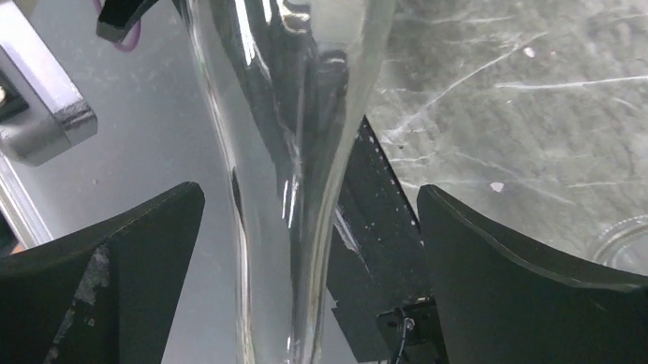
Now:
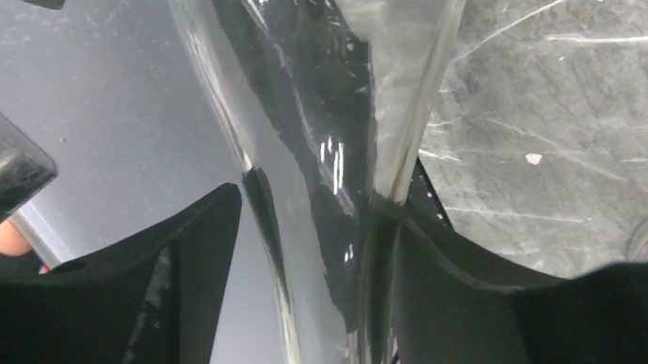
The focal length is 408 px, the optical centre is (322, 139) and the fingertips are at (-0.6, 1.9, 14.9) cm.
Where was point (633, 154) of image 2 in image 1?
[576, 180]
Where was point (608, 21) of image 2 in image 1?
[540, 72]
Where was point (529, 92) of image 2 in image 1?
[487, 129]
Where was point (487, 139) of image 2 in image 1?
[457, 171]
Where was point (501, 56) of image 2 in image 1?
[462, 101]
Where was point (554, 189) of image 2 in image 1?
[517, 213]
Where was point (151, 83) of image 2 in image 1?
[179, 129]
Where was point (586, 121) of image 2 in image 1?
[535, 152]
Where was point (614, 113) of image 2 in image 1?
[556, 145]
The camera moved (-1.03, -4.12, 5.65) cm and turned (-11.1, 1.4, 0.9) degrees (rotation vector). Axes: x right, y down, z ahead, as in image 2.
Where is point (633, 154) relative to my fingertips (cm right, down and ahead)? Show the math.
Match in image 1: (576, 180)
Lens distortion: small
With the camera's turn undone = (576, 180) rotated by (11.1, -1.4, -0.9) degrees = (562, 97)
Shift in x = 562 − 633 = -71 px
Pixels from centre = 562 − 322 = 240 px
Depth = (focal length × move right − pixels from centre × move ahead) ÷ shift = (408 × (-1.03) − 240 × 5.65) ÷ (-71) = (-420.24 − 1356) ÷ (-71) = -1776.24 ÷ (-71) = 25.0 cm
Right of the camera ≈ 19.3 cm
Down from the camera ≈ 1.0 cm
From the fingertips = (right, down, depth) − fingertips = (19.3, 1.0, 25.0) − (-0.6, 1.9, 14.9) = (19.9, -0.9, 10.1) cm
Between the fingers? no
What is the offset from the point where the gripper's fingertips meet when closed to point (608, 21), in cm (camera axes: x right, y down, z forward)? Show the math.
Match in image 1: (540, 72)
Lens distortion: small
With the camera's turn undone = (540, 72) rotated by (11.1, -1.4, -0.9) degrees = (537, -15)
Shift in x = 537 − 608 = -71 px
Pixels from centre = 537 − 322 = 215 px
Depth = (focal length × move right − pixels from centre × move ahead) ÷ shift = (408 × (-1.03) − 215 × 5.65) ÷ (-71) = (-420.24 − 1214.75) ÷ (-71) = -1634.99 ÷ (-71) = 23.0 cm
Right of the camera ≈ 16.3 cm
Down from the camera ≈ -6.7 cm
From the fingertips = (right, down, depth) − fingertips = (16.3, -6.7, 23.0) − (-0.6, 1.9, 14.9) = (16.9, -8.6, 8.1) cm
Between the fingers? no
